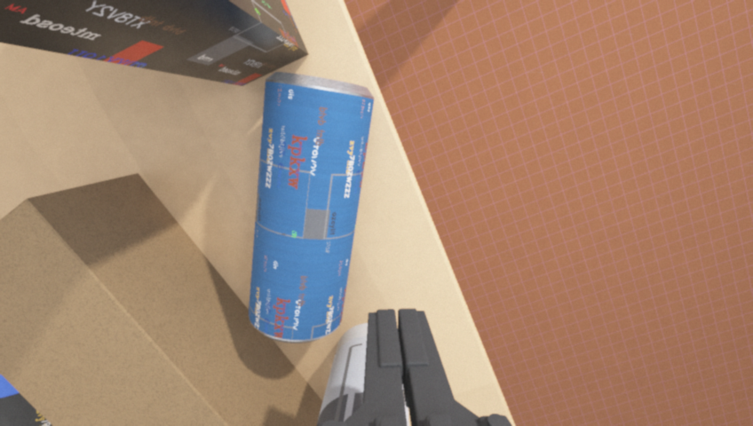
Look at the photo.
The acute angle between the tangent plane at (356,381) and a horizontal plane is 90 deg.
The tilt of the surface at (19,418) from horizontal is 43 deg.
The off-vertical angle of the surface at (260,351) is 0 deg.
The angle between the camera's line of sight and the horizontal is 75 deg.
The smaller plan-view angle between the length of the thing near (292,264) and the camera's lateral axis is 81 deg.
